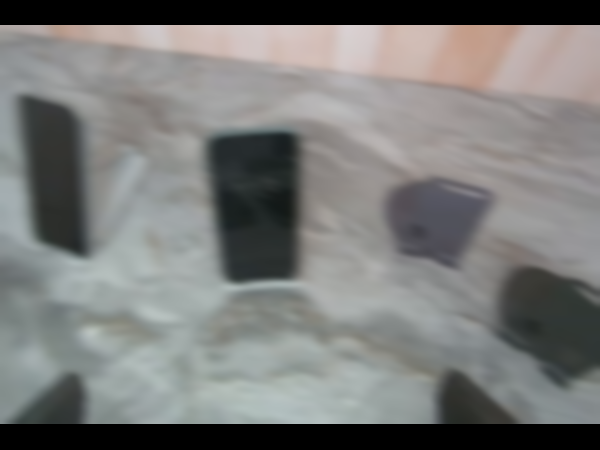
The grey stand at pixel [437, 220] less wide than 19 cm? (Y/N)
Y
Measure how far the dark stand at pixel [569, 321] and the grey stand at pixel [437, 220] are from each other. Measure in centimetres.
approx. 11.3 cm
